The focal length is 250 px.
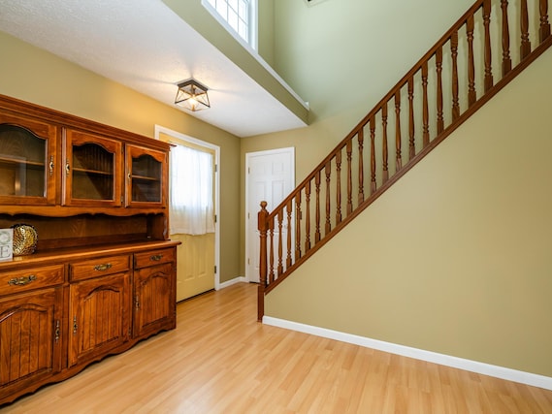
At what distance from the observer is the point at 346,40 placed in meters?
3.53

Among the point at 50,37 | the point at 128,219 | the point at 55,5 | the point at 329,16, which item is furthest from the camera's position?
the point at 329,16

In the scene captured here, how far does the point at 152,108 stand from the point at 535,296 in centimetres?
400

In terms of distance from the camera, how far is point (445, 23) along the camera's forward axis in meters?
2.97

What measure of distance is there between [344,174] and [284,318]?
208cm

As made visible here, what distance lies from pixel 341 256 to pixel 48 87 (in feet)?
9.69

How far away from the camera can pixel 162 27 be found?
1.82 metres

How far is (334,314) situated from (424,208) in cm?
130

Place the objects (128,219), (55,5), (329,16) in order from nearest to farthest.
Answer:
(55,5)
(128,219)
(329,16)

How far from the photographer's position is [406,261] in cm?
213

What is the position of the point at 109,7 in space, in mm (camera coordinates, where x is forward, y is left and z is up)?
(1661, 1070, 1287)

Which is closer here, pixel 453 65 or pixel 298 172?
pixel 453 65

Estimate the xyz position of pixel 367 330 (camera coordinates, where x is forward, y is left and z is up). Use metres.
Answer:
(2.28, -0.85, -1.14)

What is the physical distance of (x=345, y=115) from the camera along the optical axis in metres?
3.53

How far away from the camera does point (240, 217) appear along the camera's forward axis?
4445mm

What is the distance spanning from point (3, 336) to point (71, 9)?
6.95 ft

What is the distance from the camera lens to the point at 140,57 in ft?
7.19

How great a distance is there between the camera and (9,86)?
1.97 meters

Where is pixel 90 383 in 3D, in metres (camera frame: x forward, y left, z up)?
(1.86, 1.33, -1.28)

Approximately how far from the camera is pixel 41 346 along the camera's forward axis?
176 cm

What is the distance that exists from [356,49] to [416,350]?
371 cm

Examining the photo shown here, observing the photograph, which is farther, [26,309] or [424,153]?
[424,153]

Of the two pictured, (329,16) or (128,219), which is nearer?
(128,219)
